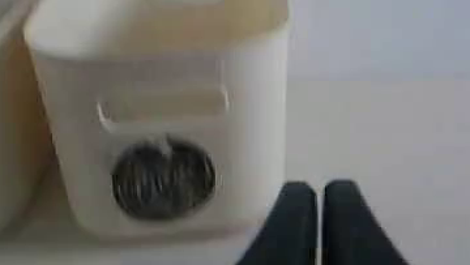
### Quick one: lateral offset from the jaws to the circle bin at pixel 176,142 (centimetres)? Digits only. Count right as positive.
-9.5

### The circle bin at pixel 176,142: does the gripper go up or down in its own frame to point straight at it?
down

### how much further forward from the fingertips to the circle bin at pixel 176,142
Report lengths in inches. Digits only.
10.9

